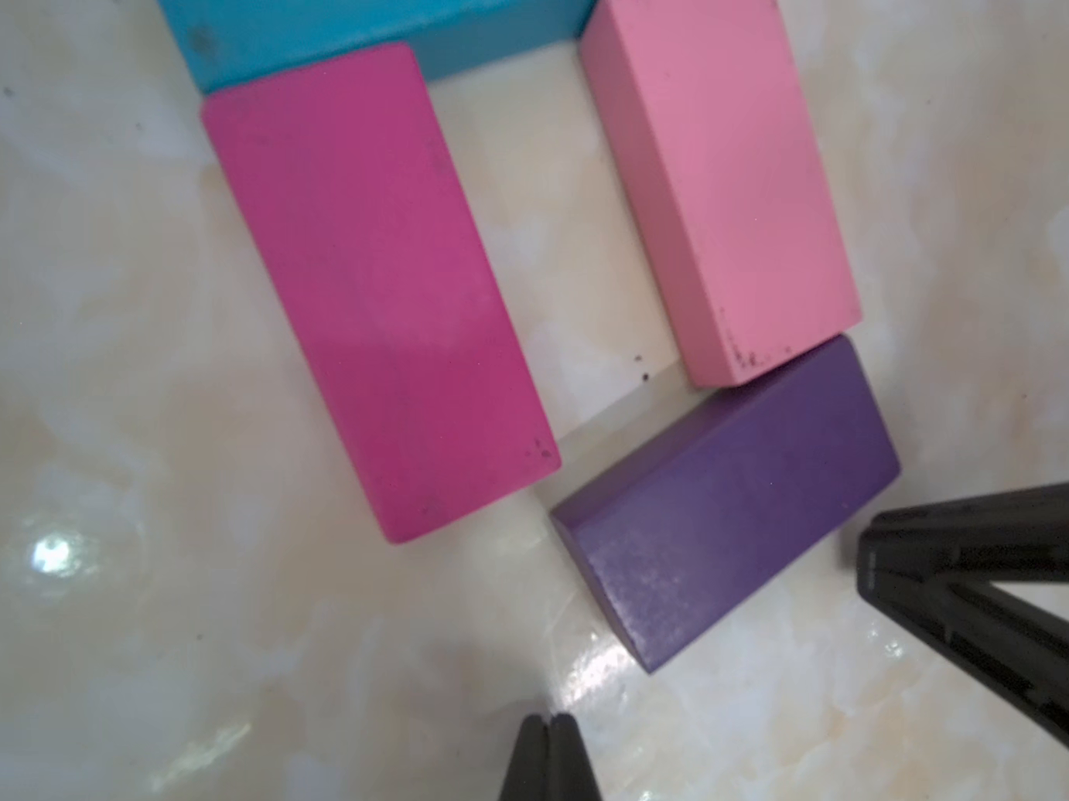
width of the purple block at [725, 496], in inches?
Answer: 1.2 in
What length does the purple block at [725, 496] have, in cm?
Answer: 6.1 cm
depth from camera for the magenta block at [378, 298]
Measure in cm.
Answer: 7.2 cm
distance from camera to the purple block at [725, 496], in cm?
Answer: 9.0 cm
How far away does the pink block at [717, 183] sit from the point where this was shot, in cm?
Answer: 8.3 cm
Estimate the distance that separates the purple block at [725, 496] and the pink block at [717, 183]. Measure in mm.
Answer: 48 mm
